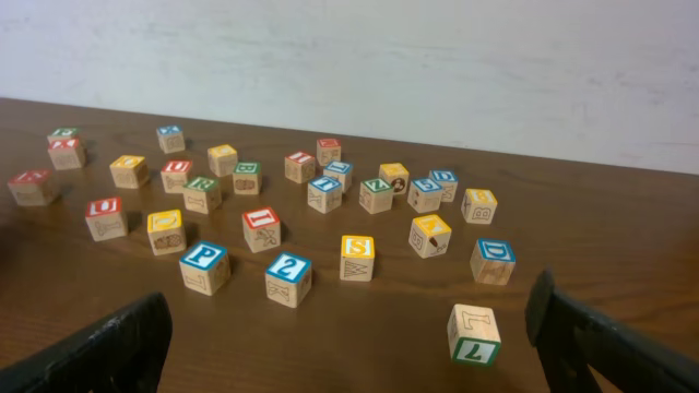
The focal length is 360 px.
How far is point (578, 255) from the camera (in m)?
0.38
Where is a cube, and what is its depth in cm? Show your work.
Pixel: (472, 326)
Opposite edges: (470, 364), (477, 307)
Apparent span = √((477 - 470)² + (364 - 307)²) = 57 px
Real span ≈ 4.3 cm
Depth = focal length × real span / apparent span = 360 × 4.3 / 57 = 27.2 cm
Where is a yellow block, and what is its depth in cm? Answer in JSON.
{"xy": [166, 219], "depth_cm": 34.0}
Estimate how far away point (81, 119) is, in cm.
61.4
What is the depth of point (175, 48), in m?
0.58
